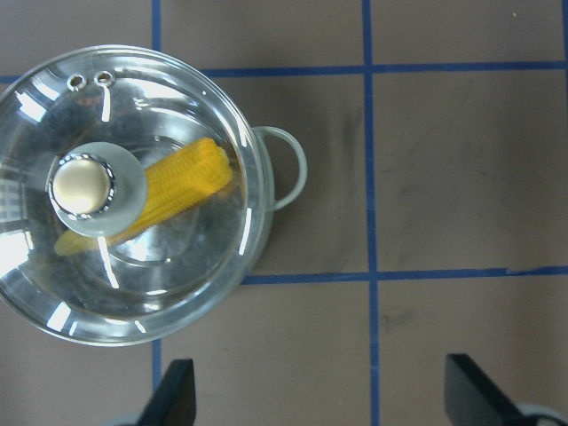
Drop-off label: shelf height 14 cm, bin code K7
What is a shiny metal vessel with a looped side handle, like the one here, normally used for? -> Cooking food
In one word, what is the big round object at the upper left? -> Pot
Need the closer of the corn at pixel <191, 177> and the surface at <382, 298> to the camera. Return JSON. -> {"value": "corn at pixel <191, 177>"}
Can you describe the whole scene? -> A shiny metal pot with a loop handle sits on a grey-brown surface marked with dark blue grid lines. Inside it are an elongated yellow object and a pale round-topped item. Dark gripper fingertips show at the bottom edge.
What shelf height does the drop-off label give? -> 14 cm
The surface at <282, 104>: less than 30 cm from camera? Return JSON. -> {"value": false}
